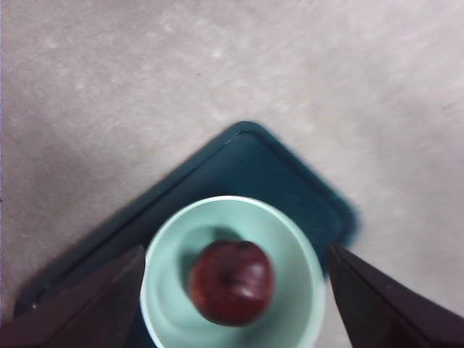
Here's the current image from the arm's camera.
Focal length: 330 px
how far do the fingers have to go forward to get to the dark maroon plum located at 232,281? 0.082 meters
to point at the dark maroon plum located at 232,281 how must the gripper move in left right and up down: 0.005 meters left, 0.078 meters down
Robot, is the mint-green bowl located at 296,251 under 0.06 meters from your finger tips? no
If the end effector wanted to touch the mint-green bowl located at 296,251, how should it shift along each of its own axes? 0.045 meters right, 0.073 meters down, 0.111 meters forward
